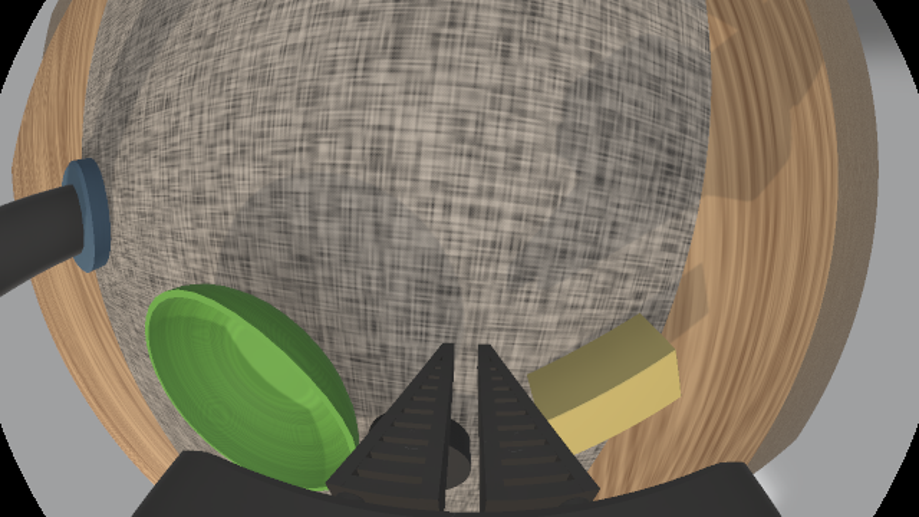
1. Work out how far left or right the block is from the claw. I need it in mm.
right by 56 millimetres
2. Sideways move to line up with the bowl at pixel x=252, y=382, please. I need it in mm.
left by 124 millimetres
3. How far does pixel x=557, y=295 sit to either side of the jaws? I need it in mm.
right by 38 millimetres
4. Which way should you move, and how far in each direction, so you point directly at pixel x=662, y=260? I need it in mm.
right by 90 millimetres; up by 28 millimetres
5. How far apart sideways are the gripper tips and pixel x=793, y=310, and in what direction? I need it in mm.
right by 255 millimetres
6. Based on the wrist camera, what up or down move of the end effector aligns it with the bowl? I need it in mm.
down by 47 millimetres
